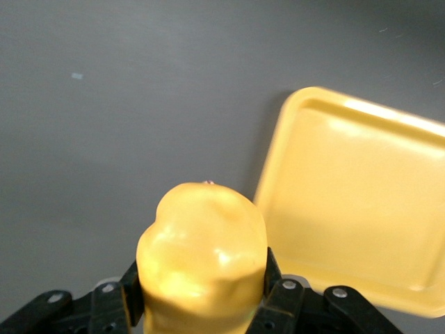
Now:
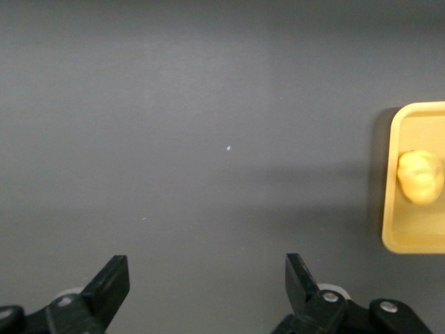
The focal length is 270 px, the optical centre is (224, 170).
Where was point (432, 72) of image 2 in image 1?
[349, 62]
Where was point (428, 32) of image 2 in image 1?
[356, 11]
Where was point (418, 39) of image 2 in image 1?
[343, 15]
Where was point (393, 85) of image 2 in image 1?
[304, 61]
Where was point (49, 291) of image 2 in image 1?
out of view
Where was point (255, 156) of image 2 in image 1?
[110, 97]
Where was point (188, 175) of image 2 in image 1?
[11, 93]
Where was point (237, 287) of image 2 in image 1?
[45, 269]
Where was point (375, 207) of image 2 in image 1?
hidden
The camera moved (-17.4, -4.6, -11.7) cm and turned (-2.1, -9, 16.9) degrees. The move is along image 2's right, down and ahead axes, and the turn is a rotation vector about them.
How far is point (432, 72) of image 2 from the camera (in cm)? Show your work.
Same point in image 1: (349, 62)
Lens distortion: small
Without the rotation = (349, 62) rotated by (2.1, 9, -16.9) degrees = (364, -1)
Parallax in y = -1 − 72 = -73 px
Pixels from centre = -1 − 170 = -171 px
Depth = (focal length × move down − pixels from centre × move ahead) ÷ parallax = (270 × (-4.6) − (-171) × (-11.7)) ÷ (-73) = (-1242 − 2000.7) ÷ (-73) = -3242.7 ÷ (-73) = 44.4 cm
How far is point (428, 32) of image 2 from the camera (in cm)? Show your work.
Same point in image 1: (356, 11)
Lens distortion: small
Without the rotation = (356, 11) rotated by (2.1, 9, -16.9) degrees = (355, -58)
Parallax in y = -58 − 32 = -90 px
Pixels from centre = -58 − 170 = -228 px
Depth = (focal length × move down − pixels from centre × move ahead) ÷ parallax = (270 × (-4.6) − (-228) × (-11.7)) ÷ (-90) = (-1242 − 2667.6) ÷ (-90) = -3909.6 ÷ (-90) = 43.4 cm
